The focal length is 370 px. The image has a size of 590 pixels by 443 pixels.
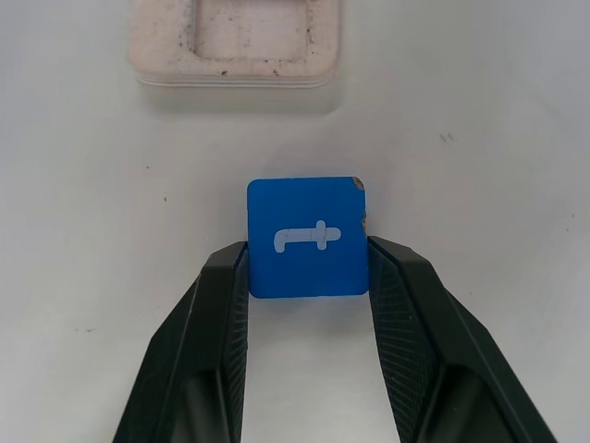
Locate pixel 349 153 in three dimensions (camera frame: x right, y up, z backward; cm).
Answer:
(1.7, 2.1, -11.2)

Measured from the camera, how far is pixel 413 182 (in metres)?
0.11

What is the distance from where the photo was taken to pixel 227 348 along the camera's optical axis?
6.2 cm

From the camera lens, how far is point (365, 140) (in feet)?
0.37

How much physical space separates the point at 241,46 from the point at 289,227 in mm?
57

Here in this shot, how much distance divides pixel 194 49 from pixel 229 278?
7.0 centimetres

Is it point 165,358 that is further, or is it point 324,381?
point 324,381

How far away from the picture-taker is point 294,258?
9.1 centimetres

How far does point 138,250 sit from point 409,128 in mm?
91

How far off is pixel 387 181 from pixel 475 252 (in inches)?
1.38

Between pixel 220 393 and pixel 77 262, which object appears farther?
pixel 77 262

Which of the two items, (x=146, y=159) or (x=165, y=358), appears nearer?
(x=165, y=358)

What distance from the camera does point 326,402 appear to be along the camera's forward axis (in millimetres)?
95

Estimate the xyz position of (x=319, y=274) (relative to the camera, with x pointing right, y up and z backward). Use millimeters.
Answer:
(6, -13, -91)

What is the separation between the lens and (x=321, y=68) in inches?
4.07

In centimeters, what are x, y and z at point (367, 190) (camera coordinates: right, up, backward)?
(2.2, 1.0, -11.2)

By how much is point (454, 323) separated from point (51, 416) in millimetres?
115

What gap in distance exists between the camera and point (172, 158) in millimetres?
110

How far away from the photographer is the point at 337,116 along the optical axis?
0.367 feet

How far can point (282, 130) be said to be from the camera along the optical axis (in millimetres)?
111

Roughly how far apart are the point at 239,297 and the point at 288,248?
2.1 centimetres
